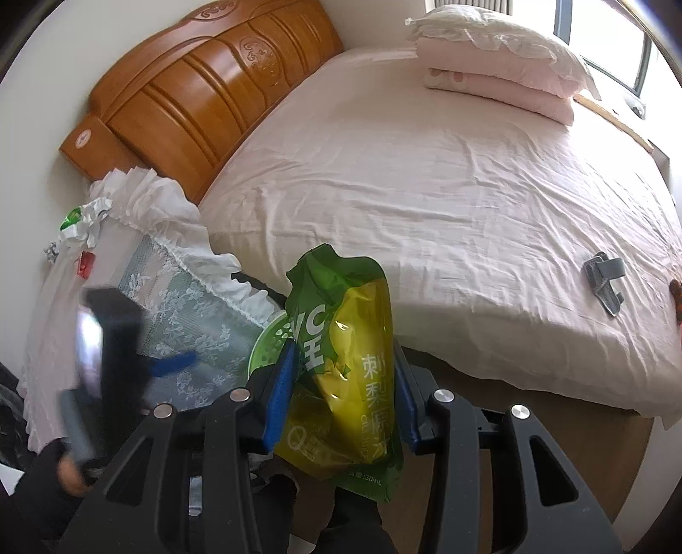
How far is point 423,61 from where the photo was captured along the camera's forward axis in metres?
0.693

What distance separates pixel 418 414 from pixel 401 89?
1.107m

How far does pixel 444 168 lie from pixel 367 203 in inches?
9.29

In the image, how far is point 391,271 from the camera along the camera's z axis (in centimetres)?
50.8

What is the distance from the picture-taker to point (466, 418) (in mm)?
63

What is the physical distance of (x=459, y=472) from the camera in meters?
0.044

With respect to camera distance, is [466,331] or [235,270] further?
[466,331]

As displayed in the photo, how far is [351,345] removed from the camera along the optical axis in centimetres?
9.9

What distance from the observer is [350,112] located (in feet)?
2.587

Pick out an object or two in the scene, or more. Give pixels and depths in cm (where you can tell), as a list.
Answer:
- pink sheet [426, 191]: 58.2 cm
- wooden headboard [204, 98]: 62.6 cm
- lace-covered bedside table [170, 307]

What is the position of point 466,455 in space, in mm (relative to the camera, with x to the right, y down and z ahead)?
(31, 44, 49)

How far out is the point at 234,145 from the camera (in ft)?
2.683

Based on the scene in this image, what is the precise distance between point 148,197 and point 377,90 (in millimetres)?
931

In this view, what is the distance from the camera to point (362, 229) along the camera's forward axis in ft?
1.864

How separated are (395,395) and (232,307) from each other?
0.396 m

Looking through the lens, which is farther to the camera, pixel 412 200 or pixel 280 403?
pixel 412 200

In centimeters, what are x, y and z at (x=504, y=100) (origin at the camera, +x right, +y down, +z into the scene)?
(61.8, -68.3, 67.1)

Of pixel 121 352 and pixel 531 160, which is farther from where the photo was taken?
pixel 531 160
